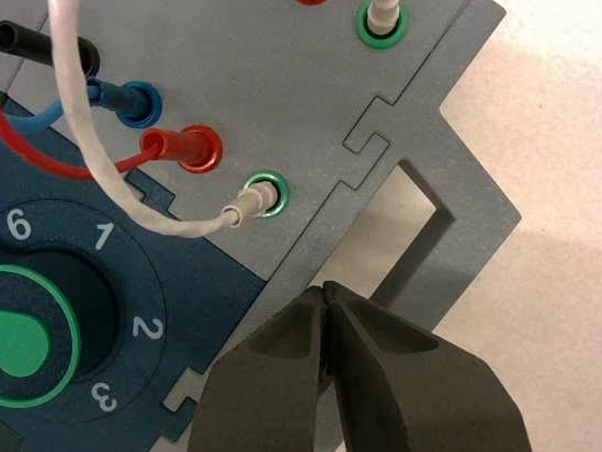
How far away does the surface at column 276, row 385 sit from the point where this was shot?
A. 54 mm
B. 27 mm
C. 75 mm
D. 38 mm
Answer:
C
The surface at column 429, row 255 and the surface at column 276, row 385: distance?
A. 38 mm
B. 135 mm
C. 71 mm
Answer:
C
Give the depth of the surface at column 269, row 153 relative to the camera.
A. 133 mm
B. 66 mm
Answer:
A
